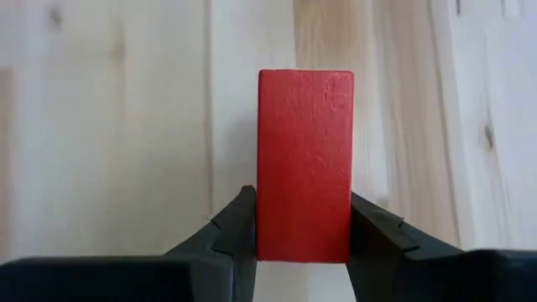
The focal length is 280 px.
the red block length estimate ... 6.0cm
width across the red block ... 2.9cm
